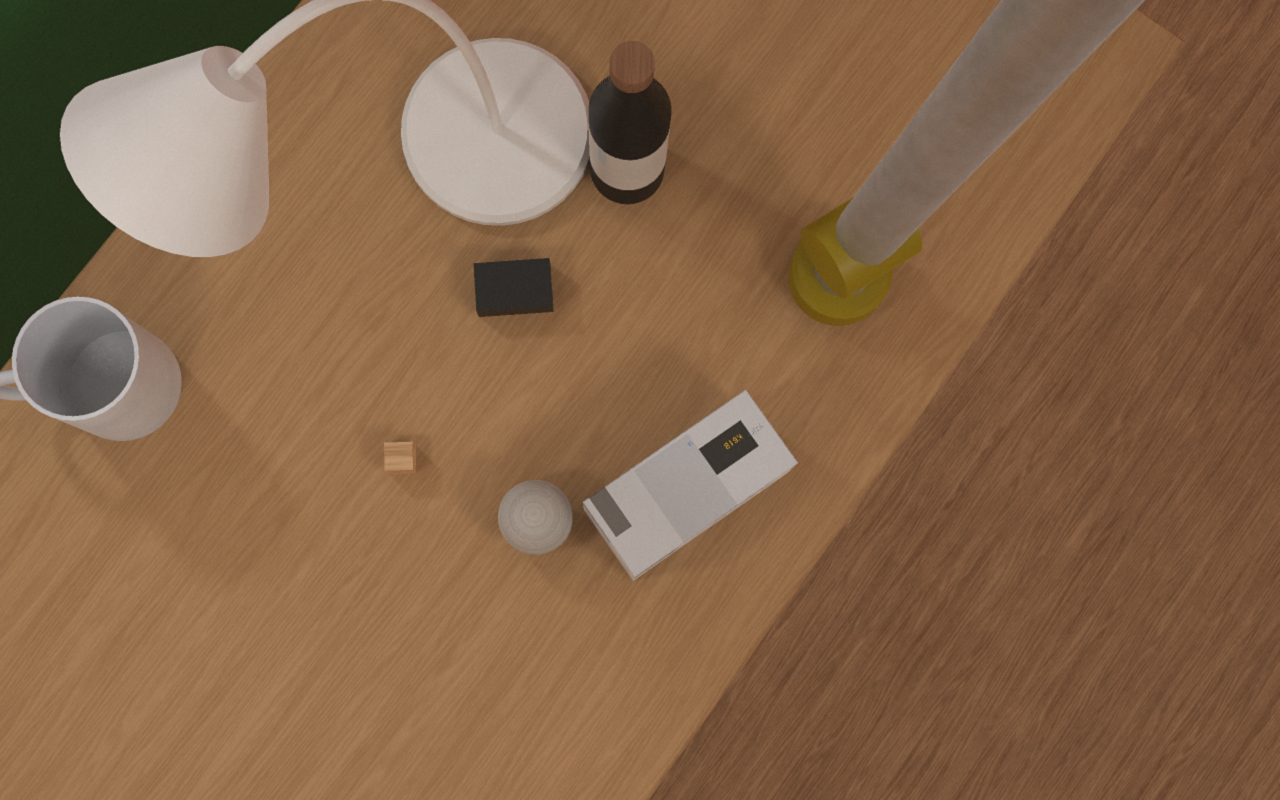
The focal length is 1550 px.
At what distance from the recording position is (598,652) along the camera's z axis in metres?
1.190

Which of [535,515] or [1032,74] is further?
[535,515]

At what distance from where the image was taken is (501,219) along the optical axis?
4.023 feet

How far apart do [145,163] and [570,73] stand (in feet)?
1.452

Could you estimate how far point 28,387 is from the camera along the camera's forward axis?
1.113 m

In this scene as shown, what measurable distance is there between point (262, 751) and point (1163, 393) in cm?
137.6

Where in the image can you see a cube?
[399,457]

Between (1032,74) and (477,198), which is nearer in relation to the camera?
(1032,74)

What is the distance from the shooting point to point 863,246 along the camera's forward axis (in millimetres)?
1051

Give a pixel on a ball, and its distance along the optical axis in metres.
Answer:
(535,517), 1.149 metres

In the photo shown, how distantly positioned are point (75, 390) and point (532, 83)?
432 mm

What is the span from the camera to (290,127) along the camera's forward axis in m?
1.250

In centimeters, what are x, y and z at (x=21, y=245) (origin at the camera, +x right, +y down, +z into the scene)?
(-68.5, -17.1, 171.7)

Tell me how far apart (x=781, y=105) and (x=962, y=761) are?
107.0 cm

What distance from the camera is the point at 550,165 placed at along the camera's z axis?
1231 mm

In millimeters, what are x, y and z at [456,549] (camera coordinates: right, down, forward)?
(-142, 116, 1200)

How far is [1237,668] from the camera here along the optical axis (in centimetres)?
203.3

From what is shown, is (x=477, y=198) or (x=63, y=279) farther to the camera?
(x=63, y=279)

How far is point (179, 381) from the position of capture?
3.969 feet
